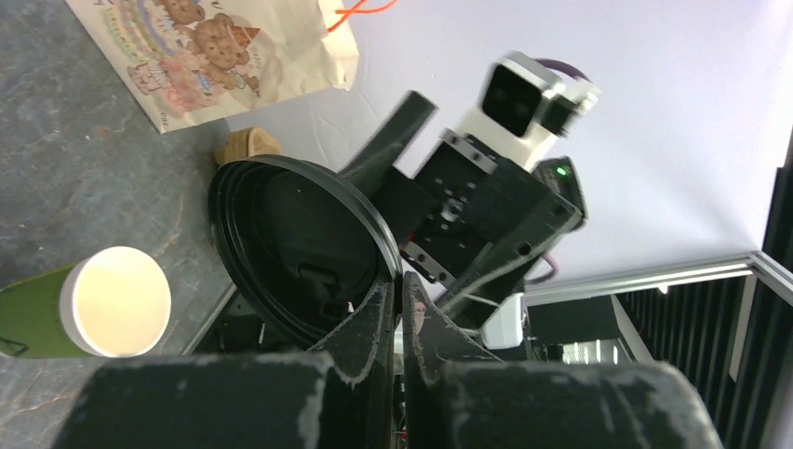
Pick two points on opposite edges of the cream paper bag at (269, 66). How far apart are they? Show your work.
Physical span ≈ 29.4 cm
Opposite edges: (112, 66), (356, 66)
Span in pixels = 356 - 112 = 244 px
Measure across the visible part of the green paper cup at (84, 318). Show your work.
Physical span ≈ 7.0 cm
Opposite edges: (84, 260), (85, 356)
Span in pixels = √((85 - 84)² + (356 - 260)²) = 96 px
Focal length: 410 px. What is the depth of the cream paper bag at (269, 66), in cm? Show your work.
Distance = focal length × physical span / span in pixels = 410 × 29.4 / 244 = 49.4 cm
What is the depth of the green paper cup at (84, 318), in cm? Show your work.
Distance = focal length × physical span / span in pixels = 410 × 7.0 / 96 = 29.9 cm
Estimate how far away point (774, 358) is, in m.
2.641
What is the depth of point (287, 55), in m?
0.466
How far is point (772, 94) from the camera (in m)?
0.662
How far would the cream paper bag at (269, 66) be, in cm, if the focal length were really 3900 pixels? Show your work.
Distance = focal length × physical span / span in pixels = 3900 × 29.4 / 244 = 469.9 cm
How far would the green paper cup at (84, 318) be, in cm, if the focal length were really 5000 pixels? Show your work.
Distance = focal length × physical span / span in pixels = 5000 × 7.0 / 96 = 364.6 cm
